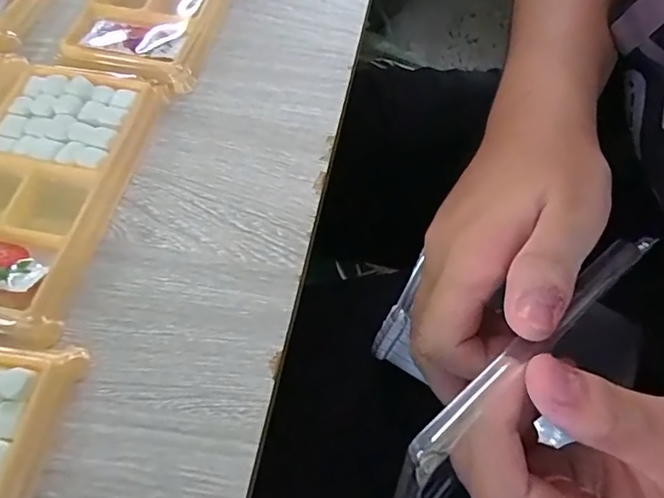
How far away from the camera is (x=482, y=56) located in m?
0.835

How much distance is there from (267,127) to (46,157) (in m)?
0.105

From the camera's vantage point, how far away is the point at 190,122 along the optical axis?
26.6cm

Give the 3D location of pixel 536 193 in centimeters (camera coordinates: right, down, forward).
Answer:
(8.1, -2.2, 19.4)

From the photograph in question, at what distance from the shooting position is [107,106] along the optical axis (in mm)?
259

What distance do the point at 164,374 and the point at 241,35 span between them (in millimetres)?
191

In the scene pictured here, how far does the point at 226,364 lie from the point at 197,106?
136 millimetres

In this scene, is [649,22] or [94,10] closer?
[649,22]

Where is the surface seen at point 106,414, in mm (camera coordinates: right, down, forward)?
(-87, 63, 213)

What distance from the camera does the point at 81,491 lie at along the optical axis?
0.204 metres

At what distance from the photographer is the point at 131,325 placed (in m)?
0.226

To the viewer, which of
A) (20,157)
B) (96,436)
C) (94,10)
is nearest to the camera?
(96,436)

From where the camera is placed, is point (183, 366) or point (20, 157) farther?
point (20, 157)

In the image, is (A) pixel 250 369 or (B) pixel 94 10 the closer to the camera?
(A) pixel 250 369

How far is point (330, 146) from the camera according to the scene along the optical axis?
0.256m

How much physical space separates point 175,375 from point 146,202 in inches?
3.29

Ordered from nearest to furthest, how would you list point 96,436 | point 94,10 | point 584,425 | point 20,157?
point 584,425 < point 96,436 < point 20,157 < point 94,10

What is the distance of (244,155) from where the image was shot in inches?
10.08

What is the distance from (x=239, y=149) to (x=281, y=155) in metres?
0.022

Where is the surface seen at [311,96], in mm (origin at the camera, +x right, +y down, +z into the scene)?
(-11, -83, 267)

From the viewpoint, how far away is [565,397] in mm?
155

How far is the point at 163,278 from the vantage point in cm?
23.3

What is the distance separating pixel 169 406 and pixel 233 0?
228 mm
